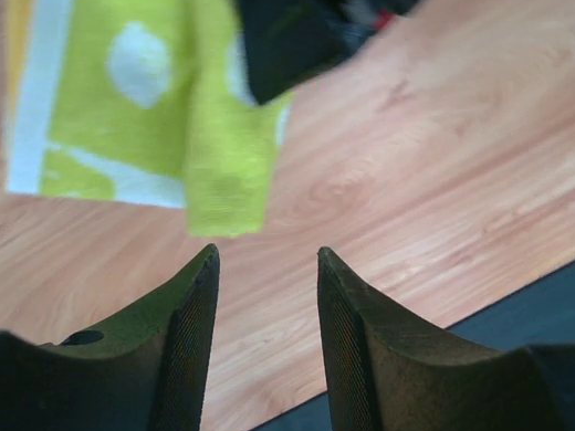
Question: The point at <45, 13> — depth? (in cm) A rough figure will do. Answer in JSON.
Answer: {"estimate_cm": 18}

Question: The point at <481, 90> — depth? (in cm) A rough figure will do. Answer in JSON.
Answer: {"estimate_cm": 26}

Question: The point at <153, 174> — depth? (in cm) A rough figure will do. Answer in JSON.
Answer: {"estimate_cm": 23}

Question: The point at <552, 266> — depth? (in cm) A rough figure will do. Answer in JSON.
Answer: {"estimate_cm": 35}

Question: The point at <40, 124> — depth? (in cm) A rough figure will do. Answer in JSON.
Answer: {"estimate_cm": 19}

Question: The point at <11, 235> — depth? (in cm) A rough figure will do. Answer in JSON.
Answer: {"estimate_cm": 24}

